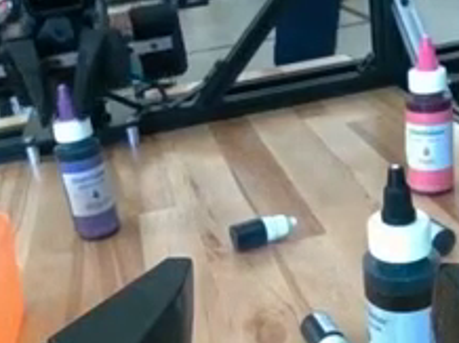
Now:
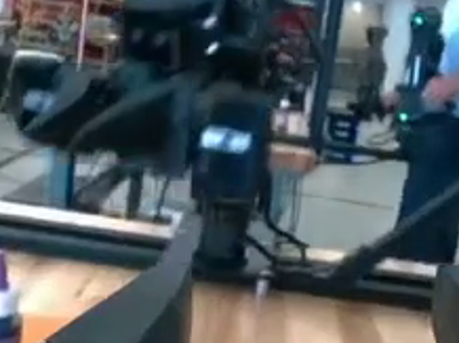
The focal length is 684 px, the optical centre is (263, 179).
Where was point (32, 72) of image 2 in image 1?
moved
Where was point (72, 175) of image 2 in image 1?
out of view
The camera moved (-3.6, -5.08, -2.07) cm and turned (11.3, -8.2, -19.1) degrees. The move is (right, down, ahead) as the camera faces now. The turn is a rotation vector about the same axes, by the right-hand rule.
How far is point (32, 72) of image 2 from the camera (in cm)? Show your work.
Match in image 1: it moved, so can't triangulate
Depth by eye ≈ 46.7 cm
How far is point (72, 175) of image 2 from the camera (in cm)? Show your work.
Match in image 1: out of view, so can't triangulate
Depth by eye ≈ 202.0 cm
